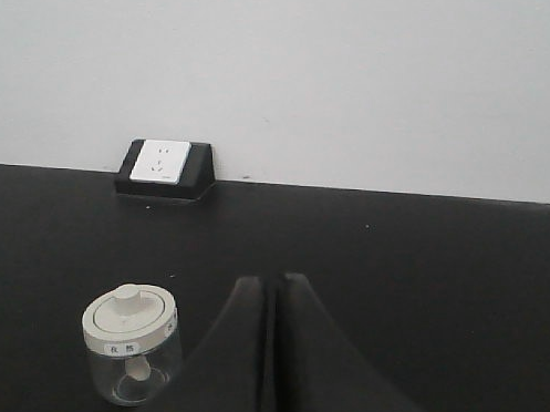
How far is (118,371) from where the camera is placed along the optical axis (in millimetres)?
463

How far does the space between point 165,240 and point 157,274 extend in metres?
0.083

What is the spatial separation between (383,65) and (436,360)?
0.447m

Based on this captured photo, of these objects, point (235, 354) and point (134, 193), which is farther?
point (134, 193)

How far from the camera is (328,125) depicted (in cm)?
86.3

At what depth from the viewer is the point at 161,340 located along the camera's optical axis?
1.517 feet

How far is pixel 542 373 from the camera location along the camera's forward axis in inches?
20.00

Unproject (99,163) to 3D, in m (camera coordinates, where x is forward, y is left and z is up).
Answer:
(1.012, 0.331, 0.080)

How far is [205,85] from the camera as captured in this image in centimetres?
88.8

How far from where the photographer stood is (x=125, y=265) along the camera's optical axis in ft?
2.313

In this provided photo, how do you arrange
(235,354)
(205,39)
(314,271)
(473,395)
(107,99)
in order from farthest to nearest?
(107,99) → (205,39) → (314,271) → (473,395) → (235,354)

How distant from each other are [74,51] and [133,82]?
0.378ft

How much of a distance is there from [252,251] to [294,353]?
0.633 meters

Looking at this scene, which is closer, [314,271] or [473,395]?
[473,395]

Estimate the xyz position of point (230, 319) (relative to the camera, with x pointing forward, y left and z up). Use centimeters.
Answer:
(10.1, 0.8, -2.1)

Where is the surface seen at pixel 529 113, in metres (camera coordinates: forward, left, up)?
(0.779, -0.363, 0.133)

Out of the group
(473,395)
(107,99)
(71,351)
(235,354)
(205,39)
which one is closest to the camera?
(235,354)

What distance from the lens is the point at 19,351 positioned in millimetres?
560

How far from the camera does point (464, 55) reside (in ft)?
2.513

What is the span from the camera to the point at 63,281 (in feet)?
2.216

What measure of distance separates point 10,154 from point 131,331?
2.465 feet

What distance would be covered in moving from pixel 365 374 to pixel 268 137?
829 millimetres

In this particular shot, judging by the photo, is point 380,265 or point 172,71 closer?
point 380,265
